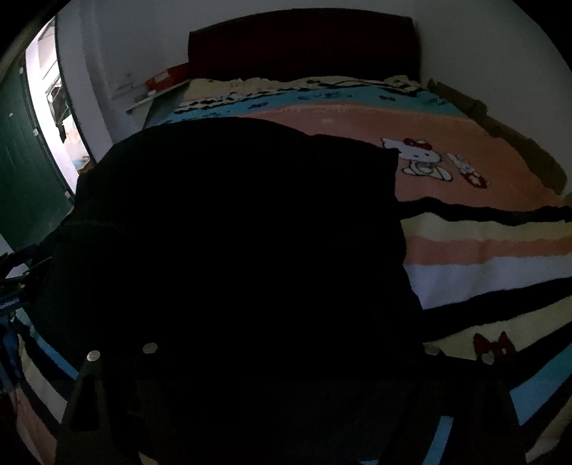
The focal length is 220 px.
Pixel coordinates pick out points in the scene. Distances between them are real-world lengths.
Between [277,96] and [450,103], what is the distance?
2.551 ft

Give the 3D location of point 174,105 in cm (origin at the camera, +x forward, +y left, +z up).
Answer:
(112.1, 77.6, 92.9)

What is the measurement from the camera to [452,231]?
0.845 ft

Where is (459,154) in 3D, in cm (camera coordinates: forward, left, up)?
(40.9, -43.7, 23.1)

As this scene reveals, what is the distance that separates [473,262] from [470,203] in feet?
0.491

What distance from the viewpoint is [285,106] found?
71.6cm

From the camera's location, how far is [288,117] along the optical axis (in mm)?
621

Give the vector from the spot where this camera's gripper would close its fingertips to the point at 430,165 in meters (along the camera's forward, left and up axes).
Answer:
(0.251, -0.298, 0.205)

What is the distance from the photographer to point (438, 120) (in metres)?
0.558

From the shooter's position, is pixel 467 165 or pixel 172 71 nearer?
pixel 467 165

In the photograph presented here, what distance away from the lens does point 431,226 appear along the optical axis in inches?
10.37

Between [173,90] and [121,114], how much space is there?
38.2cm

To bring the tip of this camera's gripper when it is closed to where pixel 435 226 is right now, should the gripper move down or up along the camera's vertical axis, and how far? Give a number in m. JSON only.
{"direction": "up", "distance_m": 0.061}

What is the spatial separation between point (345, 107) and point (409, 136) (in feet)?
0.925

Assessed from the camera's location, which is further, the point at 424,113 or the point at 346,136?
the point at 424,113

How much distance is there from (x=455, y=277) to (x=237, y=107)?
0.979 metres

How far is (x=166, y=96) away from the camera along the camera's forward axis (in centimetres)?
101.6

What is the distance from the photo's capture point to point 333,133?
50.8 centimetres

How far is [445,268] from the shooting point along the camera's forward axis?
0.716ft

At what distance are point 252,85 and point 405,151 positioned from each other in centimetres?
102.3

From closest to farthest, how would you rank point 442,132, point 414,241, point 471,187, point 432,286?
point 432,286, point 414,241, point 471,187, point 442,132

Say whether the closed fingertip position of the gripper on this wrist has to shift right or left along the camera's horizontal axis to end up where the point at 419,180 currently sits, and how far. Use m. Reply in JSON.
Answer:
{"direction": "right", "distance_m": 0.239}

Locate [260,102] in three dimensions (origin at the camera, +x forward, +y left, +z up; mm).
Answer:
(802, 126, 604)

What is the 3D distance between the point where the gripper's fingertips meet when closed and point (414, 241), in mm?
202

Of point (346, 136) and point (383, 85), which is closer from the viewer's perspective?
point (346, 136)

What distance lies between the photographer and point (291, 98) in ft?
2.588

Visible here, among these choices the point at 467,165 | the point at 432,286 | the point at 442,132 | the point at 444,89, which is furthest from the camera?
the point at 444,89
